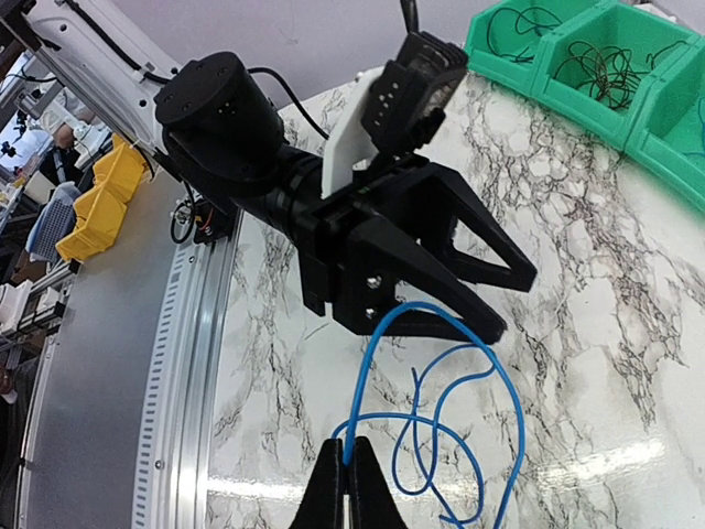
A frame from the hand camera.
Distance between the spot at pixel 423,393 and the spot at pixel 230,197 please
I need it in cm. Estimated: 20.5 centimetres.
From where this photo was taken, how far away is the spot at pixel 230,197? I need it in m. Depth: 0.254 metres.
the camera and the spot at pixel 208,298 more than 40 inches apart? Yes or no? No.
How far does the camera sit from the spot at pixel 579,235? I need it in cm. It's roughly 28.2 centimetres from the lens.
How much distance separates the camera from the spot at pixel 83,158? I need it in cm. 112.5 centimetres, roughly.
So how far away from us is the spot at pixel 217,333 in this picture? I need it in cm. The depth is 41.0 centimetres.
